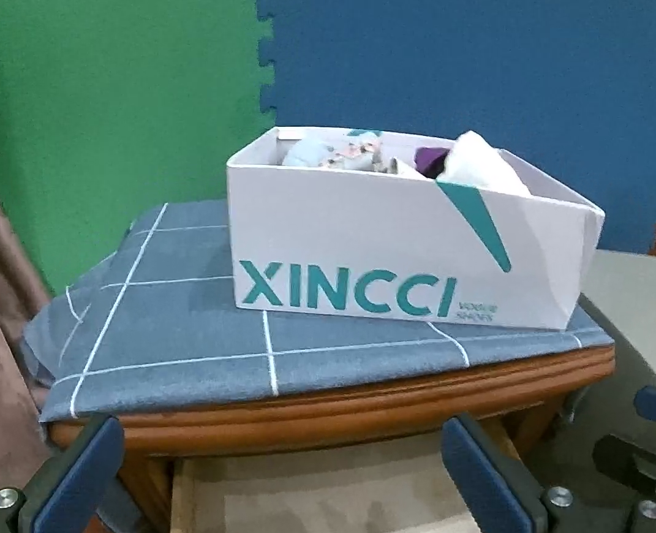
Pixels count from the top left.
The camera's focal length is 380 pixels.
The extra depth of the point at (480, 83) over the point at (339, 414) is 13in.
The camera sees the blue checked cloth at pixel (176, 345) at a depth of 10in.
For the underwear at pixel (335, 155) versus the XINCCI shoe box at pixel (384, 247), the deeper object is the underwear.
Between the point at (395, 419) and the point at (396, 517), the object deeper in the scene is the point at (396, 517).
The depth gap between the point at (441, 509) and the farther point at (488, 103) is 8in.
